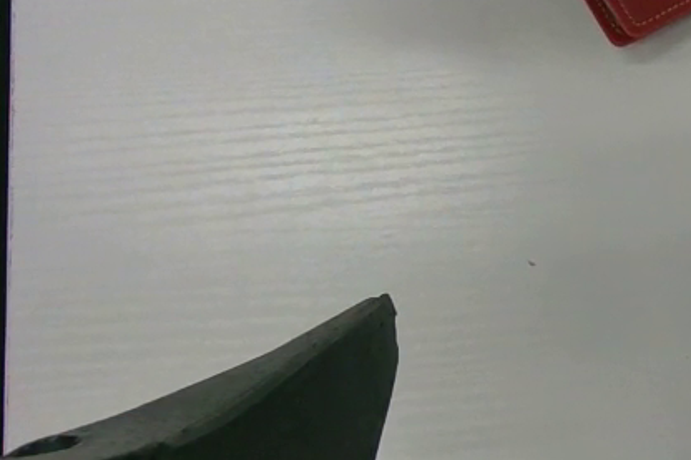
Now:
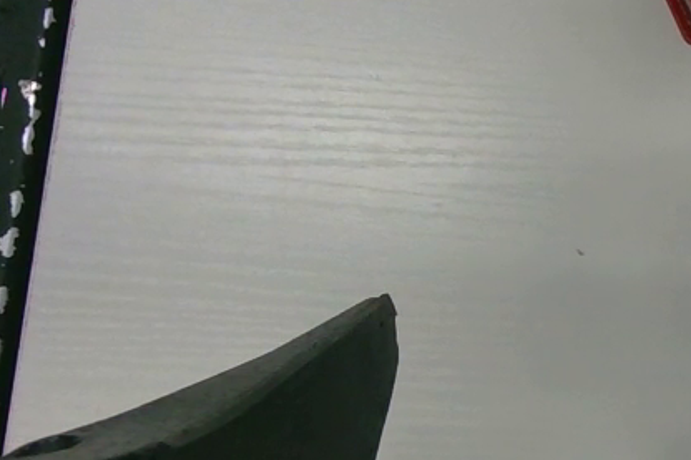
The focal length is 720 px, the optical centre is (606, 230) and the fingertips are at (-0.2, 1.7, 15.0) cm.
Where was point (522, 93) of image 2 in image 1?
[458, 117]
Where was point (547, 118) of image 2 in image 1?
[486, 138]
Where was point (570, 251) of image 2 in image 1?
[524, 261]
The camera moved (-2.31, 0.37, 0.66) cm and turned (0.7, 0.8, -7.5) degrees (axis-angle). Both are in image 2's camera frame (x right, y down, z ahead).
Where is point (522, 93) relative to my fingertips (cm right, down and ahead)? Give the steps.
Match in image 1: (458, 117)
Lens distortion: small
Without the rotation = (458, 117) rotated by (-0.7, -0.8, 7.5) degrees = (463, 107)
Shift in x = 463 − 522 = -59 px
Pixels from centre = 463 − 606 = -143 px
Depth = (focal length × move right − pixels from centre × move ahead) ÷ shift = (720 × (-2.31) − (-143) × 0.66) ÷ (-59) = (-1663.2 − (-94.38)) ÷ (-59) = -1568.82 ÷ (-59) = 26.6 cm
Right of the camera = (x − centre x) × depth ÷ focal length = (522 − 606) × 26.6 ÷ 720 = -3.1 cm
Down from the camera = (y − centre y) × depth ÷ focal length = (93 − 230) × 26.6 ÷ 720 = -5.1 cm
From the fingertips = (right, down, depth) − fingertips = (-3.1, -5.1, 26.6) − (-0.2, 1.7, 15.0) = (-2.9, -6.8, 11.6) cm
Between the fingers? no
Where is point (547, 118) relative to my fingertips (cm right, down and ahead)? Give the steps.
Match in image 1: (486, 138)
Lens distortion: small
Without the rotation = (486, 138) rotated by (-0.7, -0.8, 7.5) degrees = (488, 131)
Shift in x = 488 − 547 = -59 px
Pixels from centre = 488 − 606 = -118 px
Depth = (focal length × move right − pixels from centre × move ahead) ÷ shift = (720 × (-2.31) − (-118) × 0.66) ÷ (-59) = (-1663.2 − (-77.88)) ÷ (-59) = -1585.32 ÷ (-59) = 26.9 cm
Right of the camera = (x − centre x) × depth ÷ focal length = (547 − 606) × 26.9 ÷ 720 = -2.2 cm
Down from the camera = (y − centre y) × depth ÷ focal length = (118 − 230) × 26.9 ÷ 720 = -4.2 cm
From the fingertips = (right, down, depth) − fingertips = (-2.2, -4.2, 26.9) − (-0.2, 1.7, 15.0) = (-2.0, -5.9, 11.9) cm
Between the fingers? no
